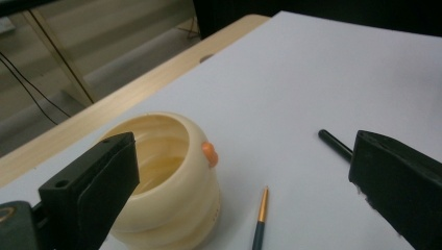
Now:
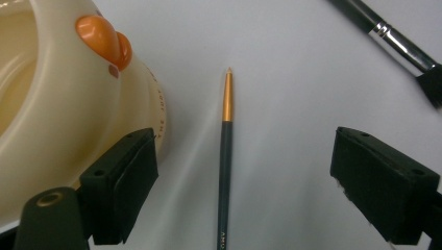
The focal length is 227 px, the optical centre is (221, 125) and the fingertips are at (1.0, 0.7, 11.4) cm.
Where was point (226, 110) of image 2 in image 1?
[261, 213]
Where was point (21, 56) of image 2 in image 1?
[153, 156]
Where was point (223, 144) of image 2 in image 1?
[255, 238]
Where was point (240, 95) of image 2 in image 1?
[272, 204]
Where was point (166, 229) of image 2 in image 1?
out of view
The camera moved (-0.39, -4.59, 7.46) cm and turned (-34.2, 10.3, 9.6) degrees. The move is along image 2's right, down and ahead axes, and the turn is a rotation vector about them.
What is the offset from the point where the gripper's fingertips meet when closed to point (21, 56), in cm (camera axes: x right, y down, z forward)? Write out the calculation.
Same point in image 1: (153, 156)
Lens distortion: small
Corrected for the turn = (153, 156) rotated by (34.2, -10.3, -9.6) degrees = (90, 27)
Shift in x = 90 - 21 = 69 px
Pixels from centre = 90 - 221 = -131 px
Depth = (focal length · move right - pixels from centre · move ahead) / shift = (227 · (-0.39) - (-131) · 7.46) / 69 = (-88.53 - (-977.26)) / 69 = 888.73 / 69 = 12.9 cm
Right of the camera = (x - centre x) · depth / focal length = (21 - 221) · 12.9 / 227 = -11.4 cm
Down from the camera = (y - centre y) · depth / focal length = (56 - 125) · 12.9 / 227 = -3.9 cm
Offset = (right, down, depth) - fingertips = (-11.4, -3.9, 12.9) - (1.0, 0.7, 11.4) = (-12.4, -4.6, 1.5) cm
Between the fingers? no
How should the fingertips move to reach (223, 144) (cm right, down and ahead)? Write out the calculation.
Same point in image 1: (255, 238)
Lens distortion: small
Corrected for the turn = (255, 238) rotated by (34.2, -10.3, -9.6) degrees = (217, 91)
Shift in y = 91 - 144 = -53 px
Pixels from centre = 91 - 125 = -34 px
Depth = (focal length · move down - pixels from centre · move ahead) / shift = (227 · (-4.59) - (-34) · 7.46) / (-53) = (-1041.93 - (-253.64)) / (-53) = -788.29 / (-53) = 14.9 cm
Right of the camera = (x - centre x) · depth / focal length = (223 - 221) · 14.9 / 227 = 0.1 cm
Down from the camera = (y - centre y) · depth / focal length = (144 - 125) · 14.9 / 227 = 1.2 cm
Offset = (right, down, depth) - fingertips = (0.1, 1.2, 14.9) - (1.0, 0.7, 11.4) = (-0.9, 0.5, 3.5) cm
Between the fingers? no
